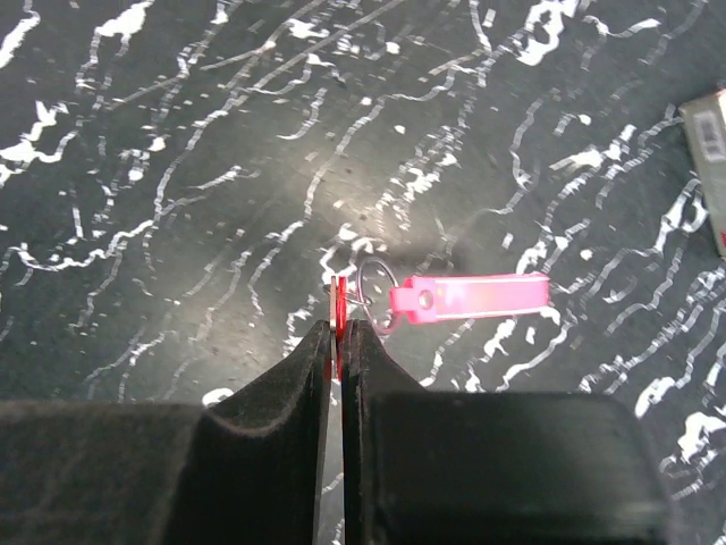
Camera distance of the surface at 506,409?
34 millimeters
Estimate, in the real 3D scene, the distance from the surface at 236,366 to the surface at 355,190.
136 millimeters
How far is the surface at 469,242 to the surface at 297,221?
113 millimeters
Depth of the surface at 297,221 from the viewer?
280 millimeters
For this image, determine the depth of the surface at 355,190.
282 millimeters
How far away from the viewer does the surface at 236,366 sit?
288 millimeters
